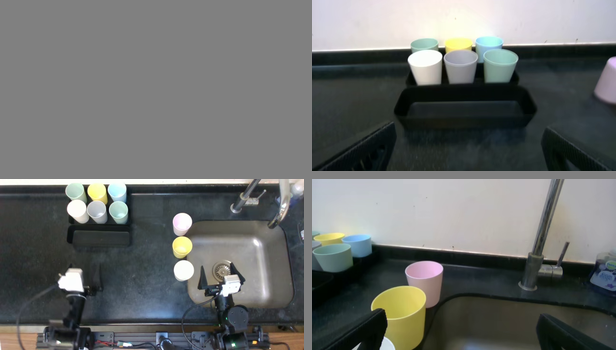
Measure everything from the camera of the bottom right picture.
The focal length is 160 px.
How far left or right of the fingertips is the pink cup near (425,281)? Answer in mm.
74 mm to the left
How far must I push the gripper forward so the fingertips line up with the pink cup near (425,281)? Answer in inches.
approx. 6.4 in
